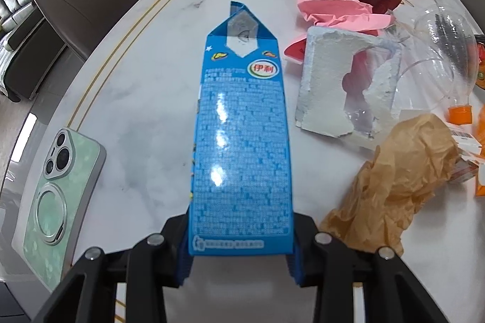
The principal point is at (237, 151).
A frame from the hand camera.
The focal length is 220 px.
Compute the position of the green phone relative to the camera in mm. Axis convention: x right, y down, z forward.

(-160, 44, 139)

